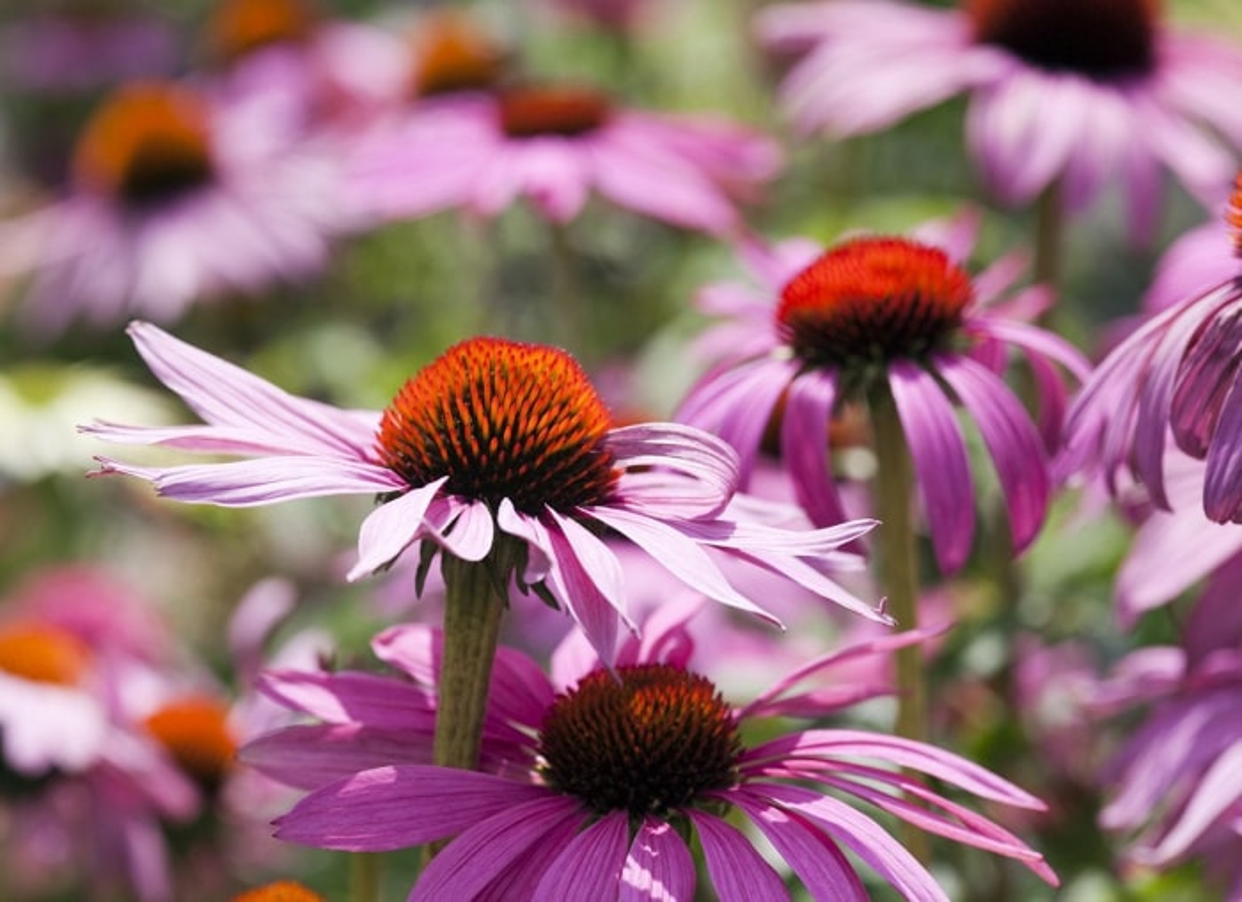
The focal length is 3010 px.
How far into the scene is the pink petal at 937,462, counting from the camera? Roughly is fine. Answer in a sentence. The range from the camera to the pink petal at 937,462 is 462 mm.
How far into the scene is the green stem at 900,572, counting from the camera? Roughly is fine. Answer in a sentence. The range from the camera to the green stem at 900,572 is 478 mm.
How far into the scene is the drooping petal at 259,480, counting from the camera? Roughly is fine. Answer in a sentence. The range from the camera to the drooping petal at 259,480 is 401 mm.
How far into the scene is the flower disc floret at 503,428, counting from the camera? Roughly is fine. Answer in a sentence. The range from the camera to the flower disc floret at 503,428 is 429 mm.
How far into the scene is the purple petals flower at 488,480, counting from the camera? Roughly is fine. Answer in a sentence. The range from the camera to the purple petals flower at 488,480 is 426 mm.
